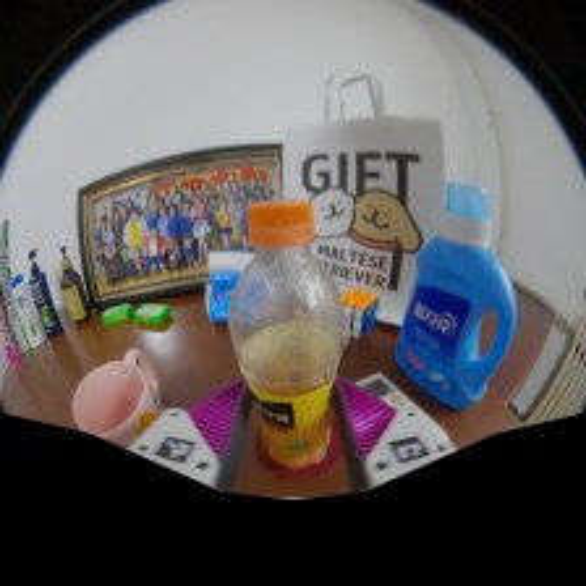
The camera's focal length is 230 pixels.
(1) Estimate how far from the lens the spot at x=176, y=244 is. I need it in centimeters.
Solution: Roughly 49.5 cm.
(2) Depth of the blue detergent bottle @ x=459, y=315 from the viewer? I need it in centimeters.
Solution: Looks like 18.6 cm.
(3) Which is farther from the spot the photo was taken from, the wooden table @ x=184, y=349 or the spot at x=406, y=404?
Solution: The wooden table @ x=184, y=349 is more distant.
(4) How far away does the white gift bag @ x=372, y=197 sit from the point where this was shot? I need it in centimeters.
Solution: That's 32.1 cm.
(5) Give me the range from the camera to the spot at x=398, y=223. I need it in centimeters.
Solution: I'd estimate 30.7 cm.
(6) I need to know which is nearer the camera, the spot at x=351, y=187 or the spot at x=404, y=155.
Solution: The spot at x=404, y=155 is nearer.
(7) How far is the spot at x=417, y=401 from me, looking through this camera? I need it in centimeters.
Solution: I'd estimate 22.3 cm.
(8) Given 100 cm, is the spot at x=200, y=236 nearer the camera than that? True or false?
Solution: true
